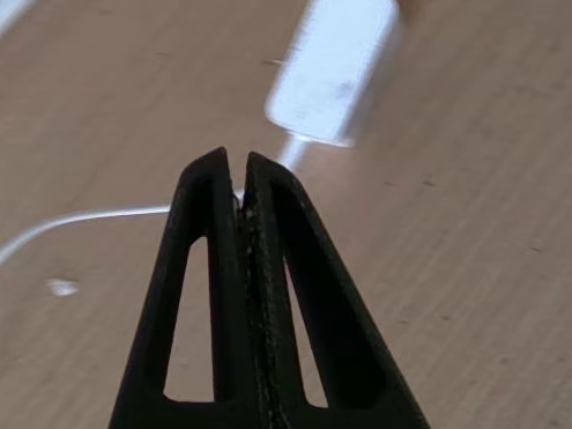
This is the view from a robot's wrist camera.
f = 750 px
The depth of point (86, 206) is 0.334 metres.
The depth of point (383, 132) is 0.326 metres.
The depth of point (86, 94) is 0.350 metres.
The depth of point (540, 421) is 0.288 metres.
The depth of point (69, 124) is 0.347 metres.
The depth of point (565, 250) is 0.303 metres.
